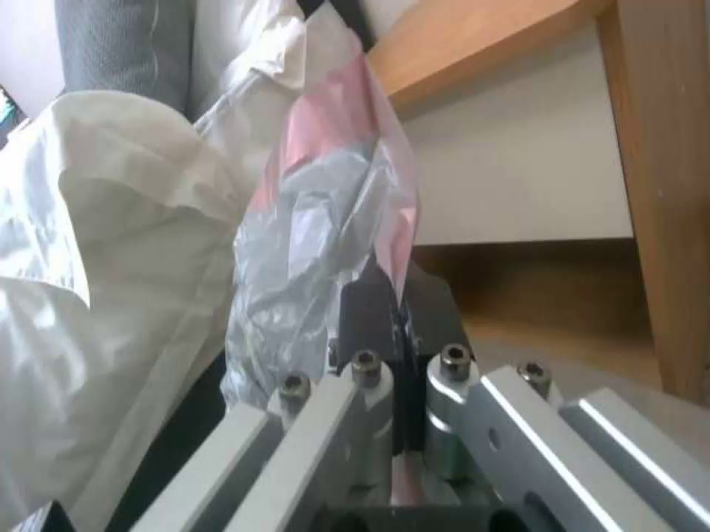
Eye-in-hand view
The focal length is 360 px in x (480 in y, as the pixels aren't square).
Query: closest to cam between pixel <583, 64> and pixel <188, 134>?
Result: Pixel <583, 64>.
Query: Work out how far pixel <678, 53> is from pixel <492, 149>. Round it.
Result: About 21 cm.
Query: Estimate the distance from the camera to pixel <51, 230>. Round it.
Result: About 31 cm.
